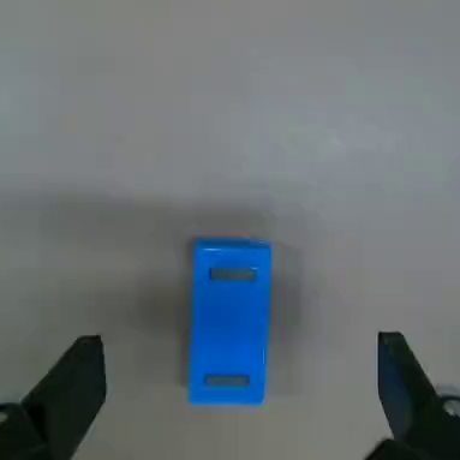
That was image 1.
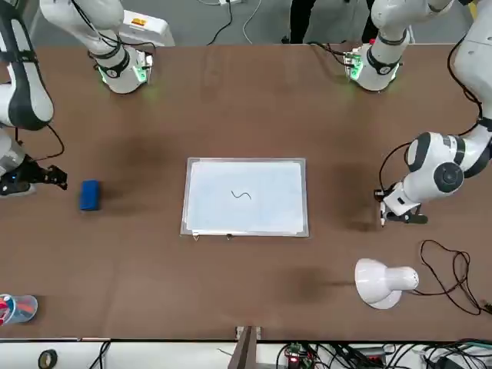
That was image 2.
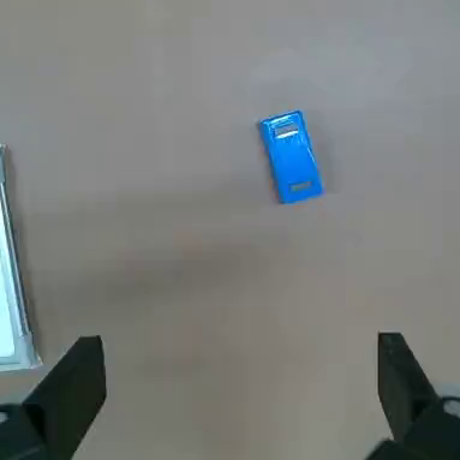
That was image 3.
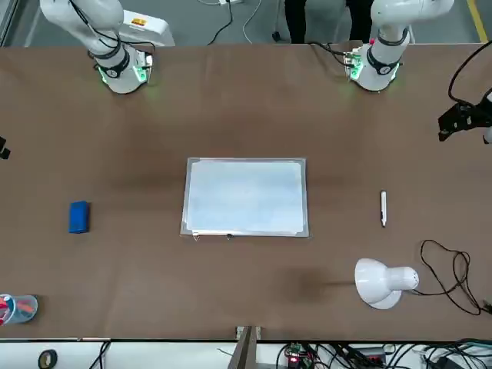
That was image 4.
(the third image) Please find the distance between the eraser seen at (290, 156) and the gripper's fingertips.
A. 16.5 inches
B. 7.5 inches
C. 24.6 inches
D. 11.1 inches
A
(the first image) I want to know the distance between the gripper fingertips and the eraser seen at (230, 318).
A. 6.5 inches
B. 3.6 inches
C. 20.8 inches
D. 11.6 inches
A
